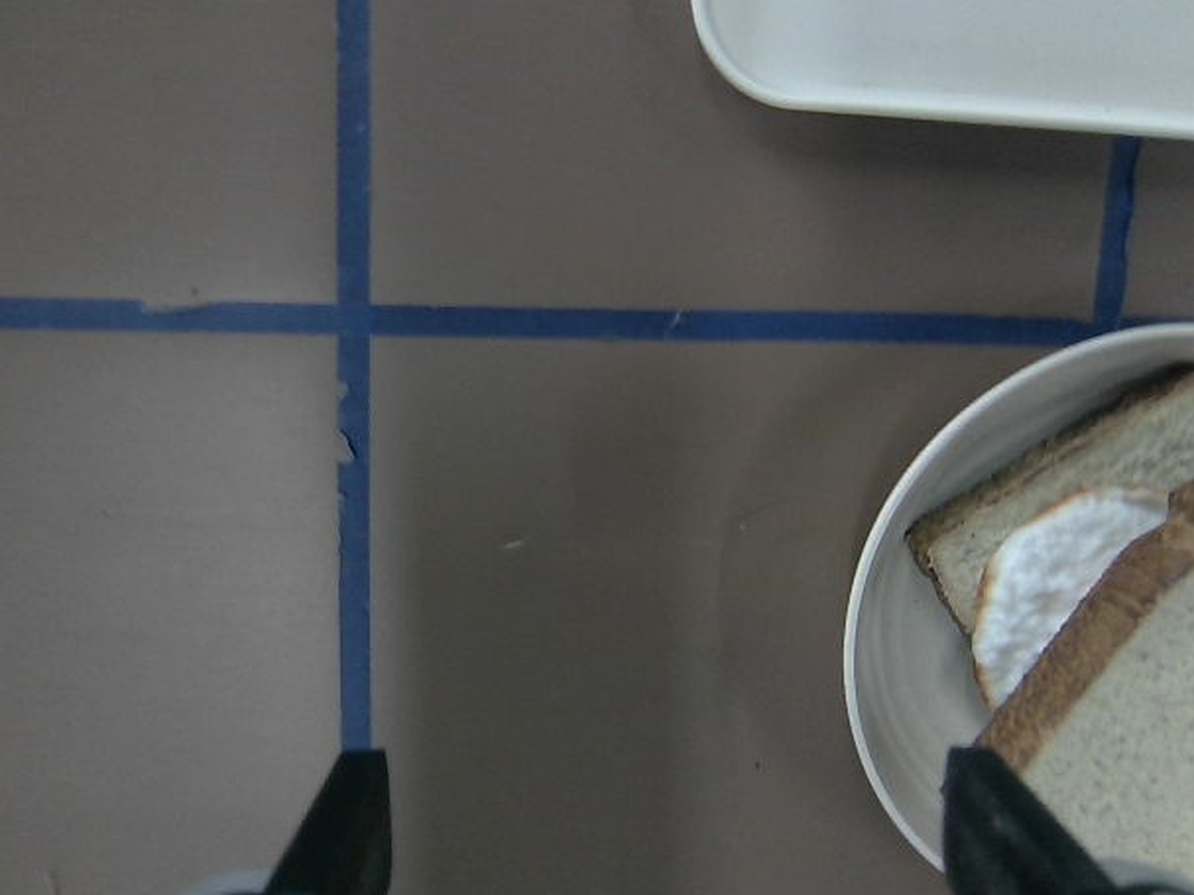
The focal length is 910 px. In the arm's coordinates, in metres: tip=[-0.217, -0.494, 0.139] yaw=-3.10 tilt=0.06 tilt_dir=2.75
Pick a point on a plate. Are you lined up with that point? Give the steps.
Plate: at (911, 697)
Where the gripper would land: (606, 563)
Error right in the picture ~ 0.100 m
Error up in the picture ~ -0.047 m
Picture right, in the arm's axes = (cos(yaw), sin(yaw)) = (cos(-3.10), sin(-3.10)) = (-0.999, -0.042)
Picture up, in the arm's axes = (-sin(yaw), cos(yaw)) = (0.042, -0.999)
Move = error right * picture right + error up * picture up = 0.100 * (-0.999, -0.042) + (-0.047) * (0.042, -0.999) = (-0.102, 0.043) m
New position = tip + move = (-0.217, -0.494) + (-0.102, 0.043) = (-0.319, -0.451) m
Distance to move = sqrt((-0.102)**2 + 0.043**2) = 0.111 m
Lined up (within 0.02 m)? 0.111 >= 0.02, so no
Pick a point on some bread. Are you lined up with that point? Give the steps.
Bread: at (1104, 728)
Where the gripper would land: (606, 563)
Error right in the picture ~ 0.139 m
Error up in the picture ~ -0.039 m
Picture right, in the arm's axes = (cos(yaw), sin(yaw)) = (cos(-3.10), sin(-3.10)) = (-0.999, -0.042)
Picture up, in the arm's axes = (-sin(yaw), cos(yaw)) = (0.042, -0.999)
Move = error right * picture right + error up * picture up = 0.139 * (-0.999, -0.042) + (-0.039) * (0.042, -0.999) = (-0.140, 0.033) m
New position = tip + move = (-0.217, -0.494) + (-0.140, 0.033) = (-0.357, -0.461) m
Distance to move = sqrt((-0.140)**2 + 0.033**2) = 0.144 m
Lined up (within 0.02 m)? 0.144 >= 0.02, so no
